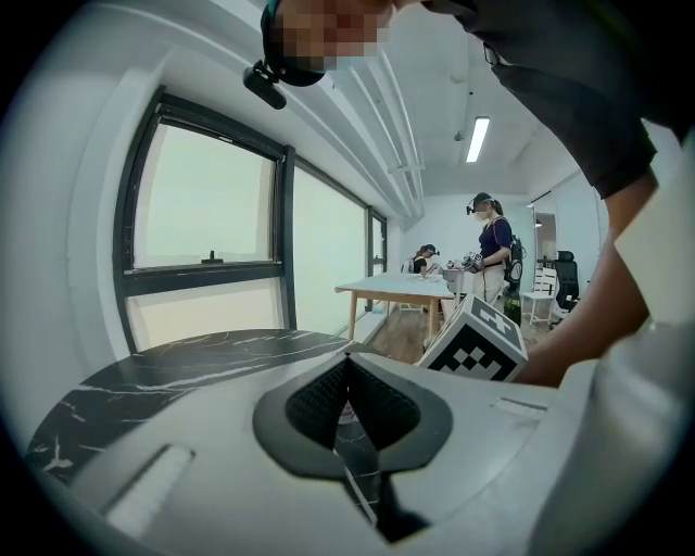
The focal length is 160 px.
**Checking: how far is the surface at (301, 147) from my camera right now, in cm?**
around 101.6 centimetres

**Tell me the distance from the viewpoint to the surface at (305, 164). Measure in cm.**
around 120.2 centimetres

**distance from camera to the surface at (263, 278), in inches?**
around 37.5 inches

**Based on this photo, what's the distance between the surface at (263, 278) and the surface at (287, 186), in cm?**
around 64.3 centimetres

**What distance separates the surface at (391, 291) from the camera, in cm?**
around 104.3 centimetres

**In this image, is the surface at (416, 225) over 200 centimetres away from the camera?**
yes

